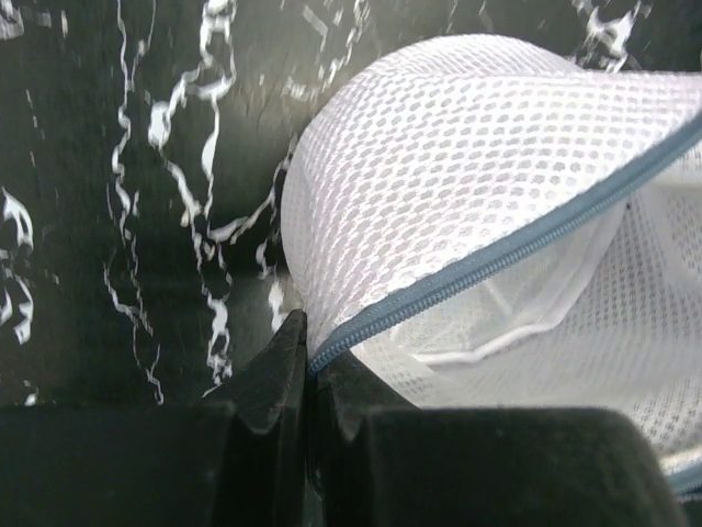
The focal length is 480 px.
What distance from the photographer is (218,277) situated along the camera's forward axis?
261 millimetres

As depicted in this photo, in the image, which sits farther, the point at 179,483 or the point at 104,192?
the point at 104,192

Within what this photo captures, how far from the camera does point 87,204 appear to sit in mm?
239

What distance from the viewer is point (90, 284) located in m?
0.247

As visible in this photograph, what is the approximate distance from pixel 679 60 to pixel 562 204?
263 millimetres

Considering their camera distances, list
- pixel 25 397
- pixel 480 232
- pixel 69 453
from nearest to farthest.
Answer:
pixel 69 453 → pixel 480 232 → pixel 25 397

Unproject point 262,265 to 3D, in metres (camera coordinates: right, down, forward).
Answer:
(-0.050, 0.001, 0.265)

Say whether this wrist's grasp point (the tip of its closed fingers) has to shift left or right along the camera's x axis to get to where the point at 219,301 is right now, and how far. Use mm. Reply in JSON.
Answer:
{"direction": "left", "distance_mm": 62}

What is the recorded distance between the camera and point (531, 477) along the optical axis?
32 mm

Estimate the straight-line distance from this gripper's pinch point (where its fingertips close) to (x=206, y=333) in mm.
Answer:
138

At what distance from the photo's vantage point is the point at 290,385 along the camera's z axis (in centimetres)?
8.8

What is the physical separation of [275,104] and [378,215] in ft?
0.534

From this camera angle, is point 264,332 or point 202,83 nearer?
point 202,83

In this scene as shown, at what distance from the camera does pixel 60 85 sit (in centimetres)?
22.6

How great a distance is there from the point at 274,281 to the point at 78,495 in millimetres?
241

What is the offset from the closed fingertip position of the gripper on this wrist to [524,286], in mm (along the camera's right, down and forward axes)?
(91, -9, 72)

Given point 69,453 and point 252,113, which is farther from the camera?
point 252,113

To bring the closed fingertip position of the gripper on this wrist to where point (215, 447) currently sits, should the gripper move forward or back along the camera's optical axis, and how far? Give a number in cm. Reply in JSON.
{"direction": "back", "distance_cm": 11.3}

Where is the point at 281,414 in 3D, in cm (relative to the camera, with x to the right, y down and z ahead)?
(-1.0, 2.2, 7.0)

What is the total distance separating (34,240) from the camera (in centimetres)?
23.7

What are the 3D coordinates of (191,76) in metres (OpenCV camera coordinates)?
(-0.082, -0.096, 0.238)

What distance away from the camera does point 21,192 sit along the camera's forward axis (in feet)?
0.758

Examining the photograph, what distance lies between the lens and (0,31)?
0.707 feet

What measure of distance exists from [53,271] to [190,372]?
0.092m

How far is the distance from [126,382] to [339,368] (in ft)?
0.696

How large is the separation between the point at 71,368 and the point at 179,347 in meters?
0.060

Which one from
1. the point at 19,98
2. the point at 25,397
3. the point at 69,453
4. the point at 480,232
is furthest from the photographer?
the point at 25,397
